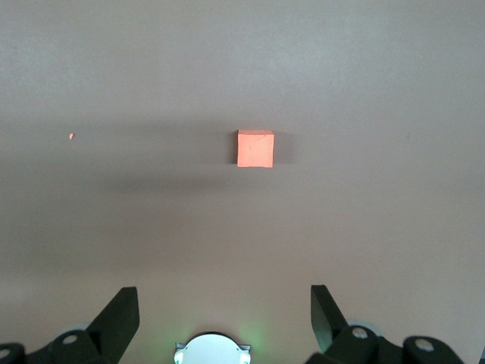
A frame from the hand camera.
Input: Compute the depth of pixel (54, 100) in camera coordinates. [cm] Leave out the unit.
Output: 54.7
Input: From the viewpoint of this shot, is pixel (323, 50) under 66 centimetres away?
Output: yep
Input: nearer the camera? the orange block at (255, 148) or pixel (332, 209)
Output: orange block at (255, 148)
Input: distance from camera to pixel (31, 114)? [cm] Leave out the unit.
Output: 55.5
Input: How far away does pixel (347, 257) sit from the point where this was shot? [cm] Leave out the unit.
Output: 65.1
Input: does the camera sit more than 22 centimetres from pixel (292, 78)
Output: yep
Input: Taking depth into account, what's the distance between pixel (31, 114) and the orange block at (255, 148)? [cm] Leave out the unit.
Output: 43.3
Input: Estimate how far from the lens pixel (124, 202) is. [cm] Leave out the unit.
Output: 61.2
